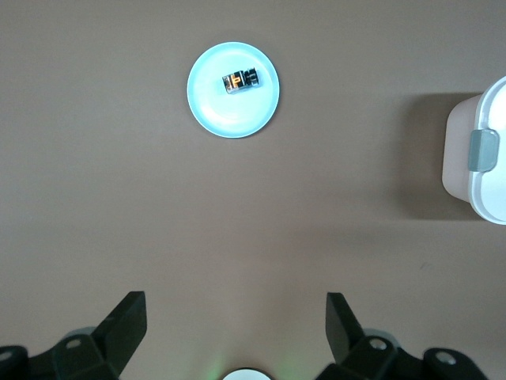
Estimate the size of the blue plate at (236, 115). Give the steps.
Physical size ≈ 18.5 cm
Edge pixels: (233, 42), (233, 137)
Size in the image = 137 − 42 = 95 px
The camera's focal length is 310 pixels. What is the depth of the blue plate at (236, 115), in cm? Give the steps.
Distance = focal length × physical size / size in the image = 310 × 18.5 / 95 = 60.4 cm
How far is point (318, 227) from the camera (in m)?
0.66
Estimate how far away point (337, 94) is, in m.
0.62
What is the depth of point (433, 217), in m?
0.64
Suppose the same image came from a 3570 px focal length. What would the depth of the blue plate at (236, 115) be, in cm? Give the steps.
Distance = focal length × physical size / size in the image = 3570 × 18.5 / 95 = 695.2 cm
